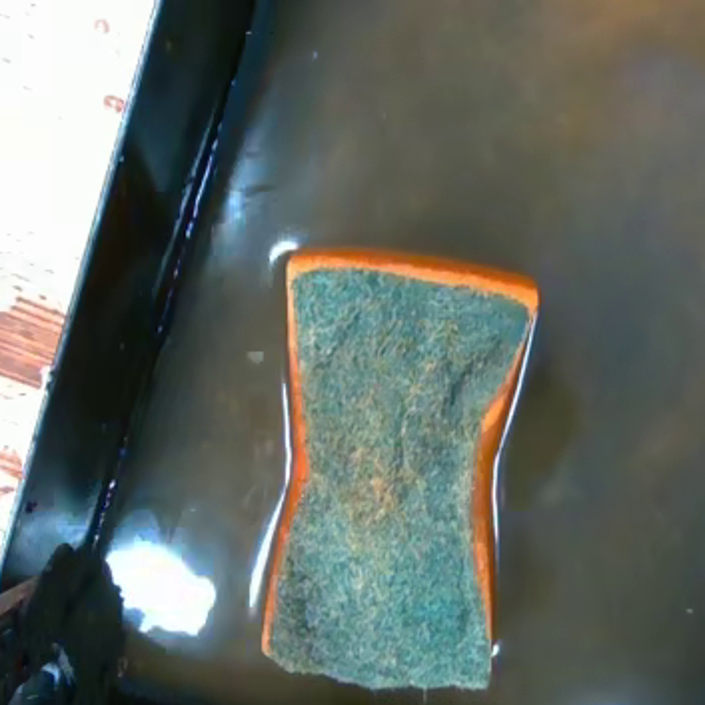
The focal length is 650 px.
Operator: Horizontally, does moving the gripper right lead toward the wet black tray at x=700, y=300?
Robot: yes
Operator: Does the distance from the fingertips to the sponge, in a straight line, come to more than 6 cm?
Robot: no
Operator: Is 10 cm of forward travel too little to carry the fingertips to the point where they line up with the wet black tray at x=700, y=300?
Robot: no
